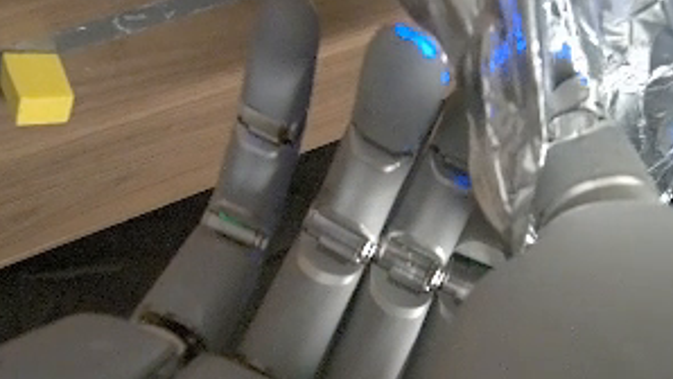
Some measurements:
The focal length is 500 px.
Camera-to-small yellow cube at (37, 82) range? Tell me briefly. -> 0.297 meters or so.
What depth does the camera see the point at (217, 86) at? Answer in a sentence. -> The depth is 0.400 meters.
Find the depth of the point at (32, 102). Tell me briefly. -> Roughly 0.294 meters from the viewpoint.
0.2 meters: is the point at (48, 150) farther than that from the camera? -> yep
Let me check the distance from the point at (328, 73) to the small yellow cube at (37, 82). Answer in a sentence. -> The distance is about 0.219 meters.
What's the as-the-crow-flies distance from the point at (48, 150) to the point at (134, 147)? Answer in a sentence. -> It's about 0.060 meters.
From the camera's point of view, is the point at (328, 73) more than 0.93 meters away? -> nope
